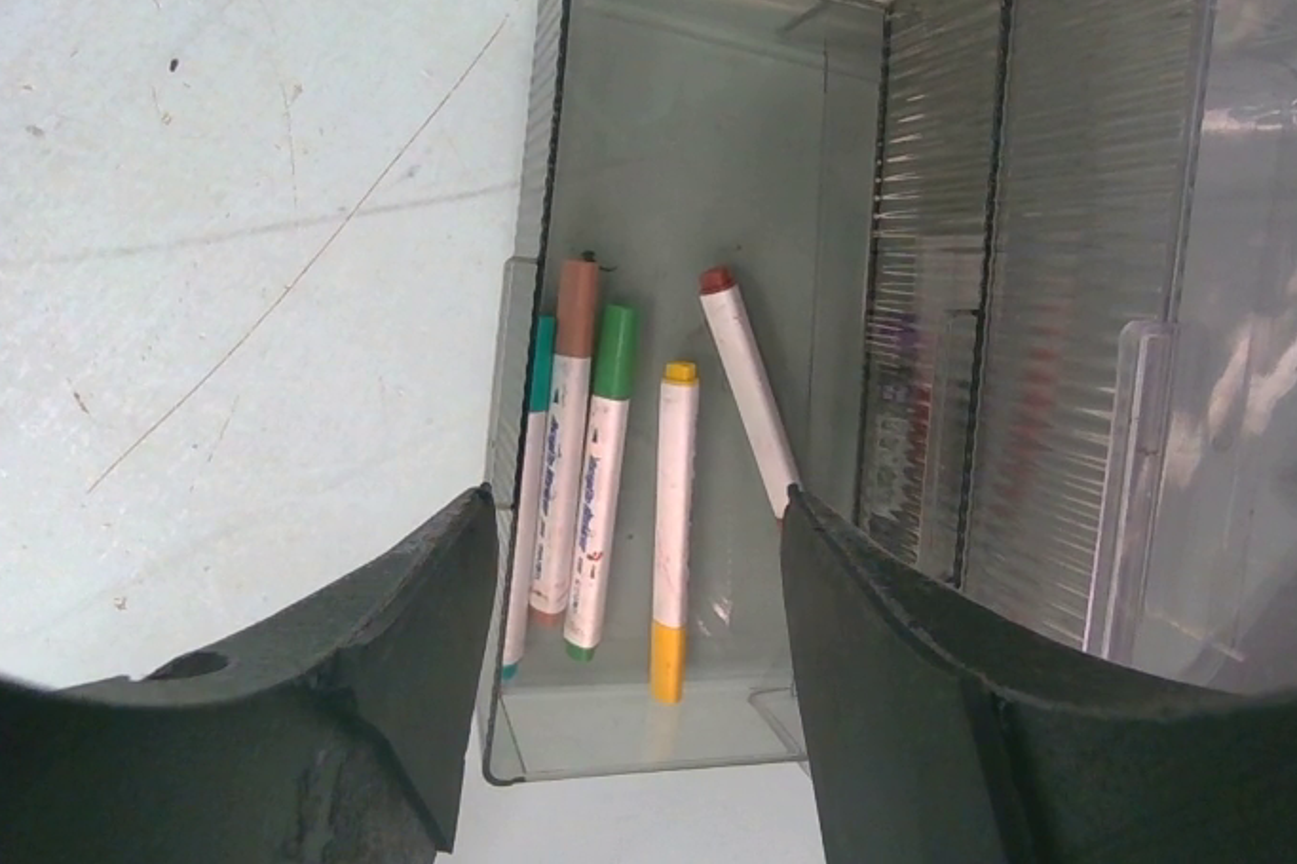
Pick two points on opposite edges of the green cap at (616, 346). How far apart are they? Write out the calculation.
Real size: about 3.0 cm
Edges: (611, 397), (621, 307)
Size in pixels = sqrt((621 - 611)^2 + (397 - 307)^2) = 91 px
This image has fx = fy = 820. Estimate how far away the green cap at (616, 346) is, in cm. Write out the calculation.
Depth = focal length * real size / size in pixels = 820 * 3.0 / 91 = 27.0 cm
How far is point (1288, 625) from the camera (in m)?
0.241
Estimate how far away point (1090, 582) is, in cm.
15.9
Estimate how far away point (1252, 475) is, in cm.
23.0
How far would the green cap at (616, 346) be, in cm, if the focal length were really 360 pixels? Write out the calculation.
Depth = focal length * real size / size in pixels = 360 * 3.0 / 91 = 11.9 cm
